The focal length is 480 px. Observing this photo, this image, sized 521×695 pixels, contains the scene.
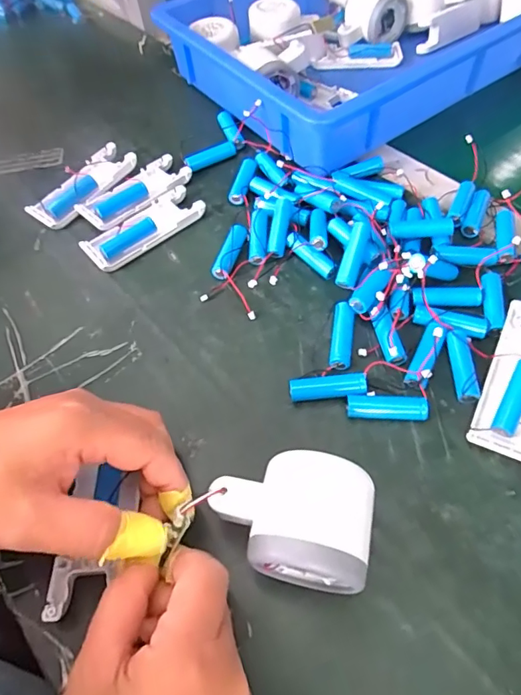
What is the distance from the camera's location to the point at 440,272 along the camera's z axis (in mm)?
358

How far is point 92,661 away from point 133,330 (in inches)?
8.21

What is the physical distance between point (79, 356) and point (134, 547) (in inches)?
6.74

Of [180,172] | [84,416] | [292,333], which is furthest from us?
[180,172]

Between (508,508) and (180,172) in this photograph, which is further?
(180,172)

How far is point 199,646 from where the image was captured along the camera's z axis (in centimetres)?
20.5

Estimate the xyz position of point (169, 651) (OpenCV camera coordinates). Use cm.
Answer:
(-3.5, 11.7, 20.4)

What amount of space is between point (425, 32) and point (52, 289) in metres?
0.496

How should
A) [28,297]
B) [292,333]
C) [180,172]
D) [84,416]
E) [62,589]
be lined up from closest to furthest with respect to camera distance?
[84,416], [62,589], [292,333], [28,297], [180,172]

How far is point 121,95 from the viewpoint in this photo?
0.541 meters

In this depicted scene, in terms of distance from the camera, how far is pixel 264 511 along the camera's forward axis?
25.7 centimetres

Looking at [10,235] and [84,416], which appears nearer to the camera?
[84,416]

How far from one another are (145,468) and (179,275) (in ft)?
0.612

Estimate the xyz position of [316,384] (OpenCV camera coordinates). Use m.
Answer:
(0.037, 0.023, 0.320)

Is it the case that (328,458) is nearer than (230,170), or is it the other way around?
(328,458)

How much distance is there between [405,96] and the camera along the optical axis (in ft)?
1.284

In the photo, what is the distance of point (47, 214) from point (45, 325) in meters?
0.117

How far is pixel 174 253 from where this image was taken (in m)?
0.406

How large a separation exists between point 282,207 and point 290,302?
0.092 metres

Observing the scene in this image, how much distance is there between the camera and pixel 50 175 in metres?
0.459

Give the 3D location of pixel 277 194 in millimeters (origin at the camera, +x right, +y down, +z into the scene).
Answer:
(15, -135, 409)

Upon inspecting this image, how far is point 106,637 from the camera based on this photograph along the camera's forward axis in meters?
0.221

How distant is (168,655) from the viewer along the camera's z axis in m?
0.203
